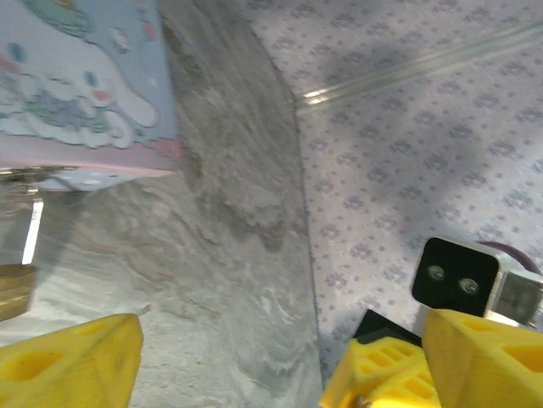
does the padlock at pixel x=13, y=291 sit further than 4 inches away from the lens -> Yes.
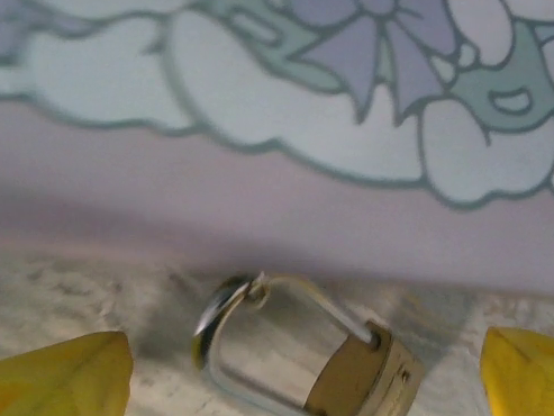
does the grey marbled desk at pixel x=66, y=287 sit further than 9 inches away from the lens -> No.
